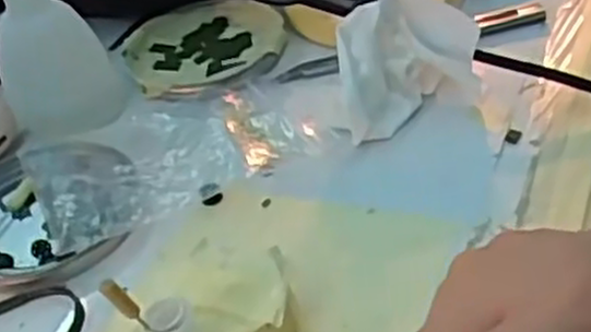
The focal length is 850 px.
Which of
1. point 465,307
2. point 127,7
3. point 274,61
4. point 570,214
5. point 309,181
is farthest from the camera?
point 127,7

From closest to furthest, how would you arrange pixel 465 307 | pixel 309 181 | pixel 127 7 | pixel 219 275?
pixel 465 307 < pixel 219 275 < pixel 309 181 < pixel 127 7

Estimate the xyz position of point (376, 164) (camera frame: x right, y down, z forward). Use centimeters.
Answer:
(3.5, -0.1, 36.3)

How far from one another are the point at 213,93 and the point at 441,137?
11.4 cm

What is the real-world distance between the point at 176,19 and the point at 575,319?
36.0 cm

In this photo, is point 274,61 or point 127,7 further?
point 127,7

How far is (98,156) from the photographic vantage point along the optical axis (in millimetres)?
393

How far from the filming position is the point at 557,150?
347 millimetres

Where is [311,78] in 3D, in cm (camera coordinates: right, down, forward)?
(0.9, -4.3, 42.1)

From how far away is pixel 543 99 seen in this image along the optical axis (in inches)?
14.53

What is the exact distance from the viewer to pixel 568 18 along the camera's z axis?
16.35 inches

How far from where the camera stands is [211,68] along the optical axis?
445 millimetres

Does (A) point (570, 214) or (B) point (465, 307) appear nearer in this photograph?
(B) point (465, 307)

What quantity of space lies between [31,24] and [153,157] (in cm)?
7.8

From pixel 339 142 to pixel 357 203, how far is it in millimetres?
38

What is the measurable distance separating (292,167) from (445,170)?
65mm

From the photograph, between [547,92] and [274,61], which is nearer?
[547,92]

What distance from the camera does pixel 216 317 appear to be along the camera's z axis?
0.895 feet

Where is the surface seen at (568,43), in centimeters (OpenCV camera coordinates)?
(13.1, -5.9, 39.5)

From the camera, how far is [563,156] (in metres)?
0.343

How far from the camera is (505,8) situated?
0.428 metres

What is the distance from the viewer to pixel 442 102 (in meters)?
0.384

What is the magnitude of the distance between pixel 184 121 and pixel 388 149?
0.095 meters
